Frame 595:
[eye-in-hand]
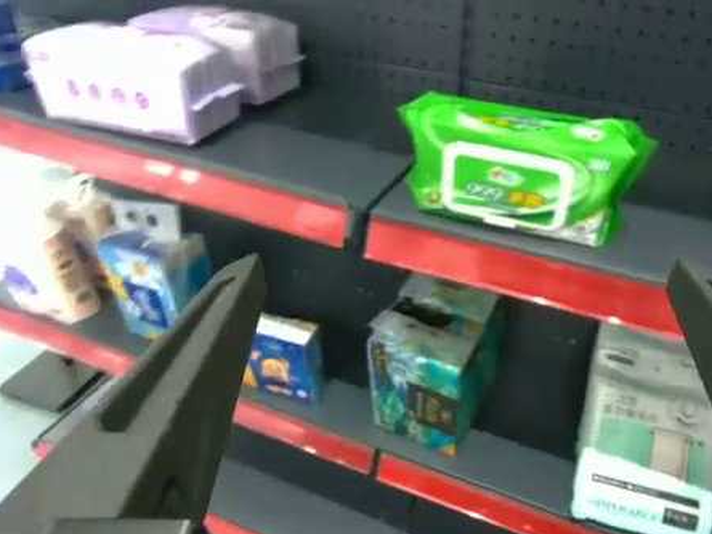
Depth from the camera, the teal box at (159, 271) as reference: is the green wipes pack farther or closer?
closer
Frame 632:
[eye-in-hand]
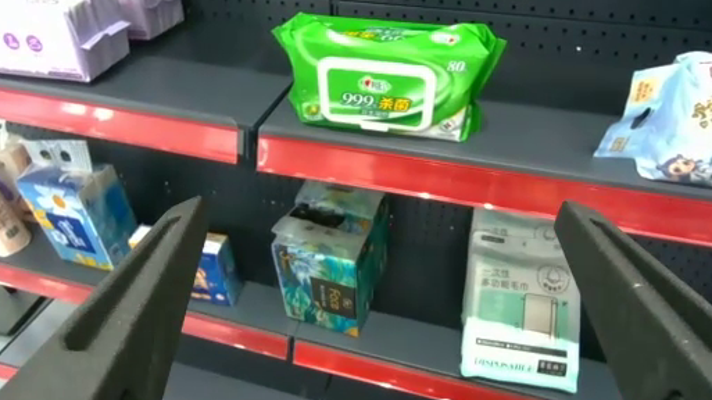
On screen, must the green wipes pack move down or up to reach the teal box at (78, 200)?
down
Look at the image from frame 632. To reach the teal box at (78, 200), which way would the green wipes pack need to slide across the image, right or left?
left
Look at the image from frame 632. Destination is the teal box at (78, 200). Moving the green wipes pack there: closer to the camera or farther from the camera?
farther
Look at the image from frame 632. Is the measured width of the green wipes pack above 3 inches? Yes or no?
yes
